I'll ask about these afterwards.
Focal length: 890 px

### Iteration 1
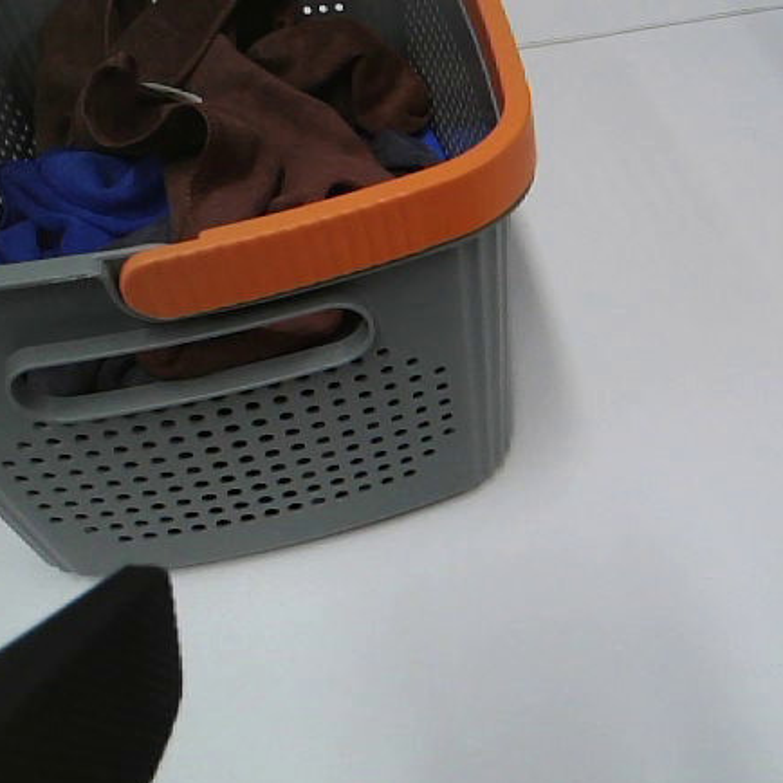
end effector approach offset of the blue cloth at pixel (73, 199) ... 36.2 centimeters

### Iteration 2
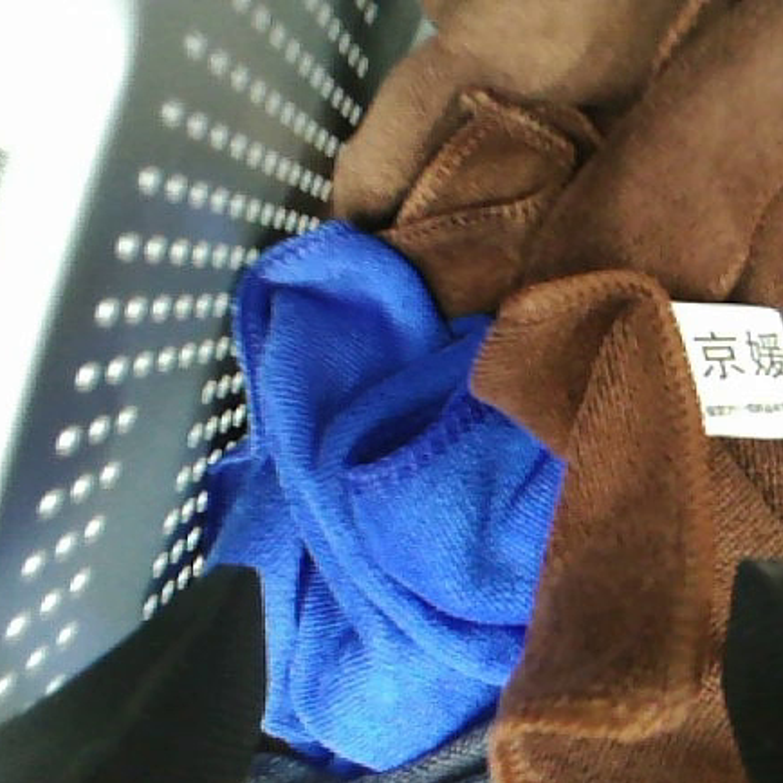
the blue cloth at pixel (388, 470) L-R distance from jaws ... Left by 2.0 centimeters
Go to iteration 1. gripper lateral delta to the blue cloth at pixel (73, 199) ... Left by 20.8 centimeters
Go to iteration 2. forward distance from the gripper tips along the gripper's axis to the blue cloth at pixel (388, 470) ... 5.7 centimeters
